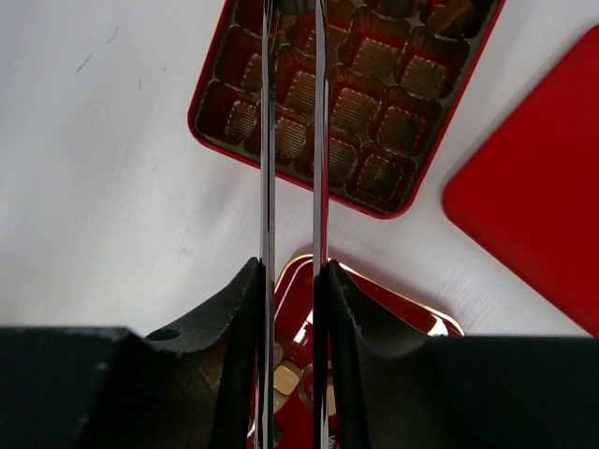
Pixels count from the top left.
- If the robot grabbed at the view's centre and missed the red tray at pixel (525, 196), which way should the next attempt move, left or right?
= right
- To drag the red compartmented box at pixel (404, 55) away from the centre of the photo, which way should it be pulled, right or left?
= right
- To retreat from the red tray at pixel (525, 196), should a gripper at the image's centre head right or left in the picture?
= left
